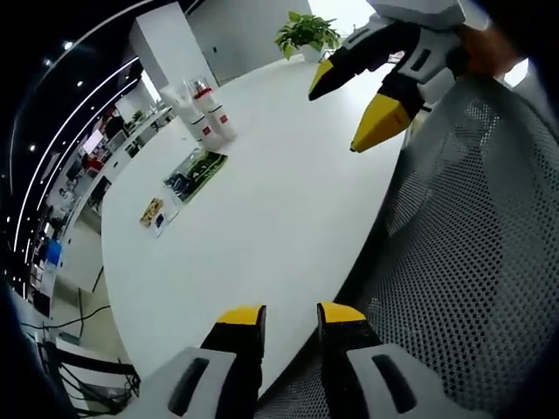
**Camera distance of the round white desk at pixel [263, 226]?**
roughly 8.4 in

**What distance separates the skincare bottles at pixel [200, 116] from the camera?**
roughly 11.6 in

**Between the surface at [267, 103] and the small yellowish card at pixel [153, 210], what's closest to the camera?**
the small yellowish card at pixel [153, 210]

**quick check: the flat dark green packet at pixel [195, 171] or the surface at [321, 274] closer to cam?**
the surface at [321, 274]

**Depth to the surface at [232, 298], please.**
roughly 6.8 in

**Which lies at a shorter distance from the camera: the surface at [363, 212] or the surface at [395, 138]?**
the surface at [363, 212]

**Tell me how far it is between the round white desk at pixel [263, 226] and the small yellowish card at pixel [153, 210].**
roughly 10.8 in

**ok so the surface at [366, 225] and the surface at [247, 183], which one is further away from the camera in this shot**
the surface at [247, 183]

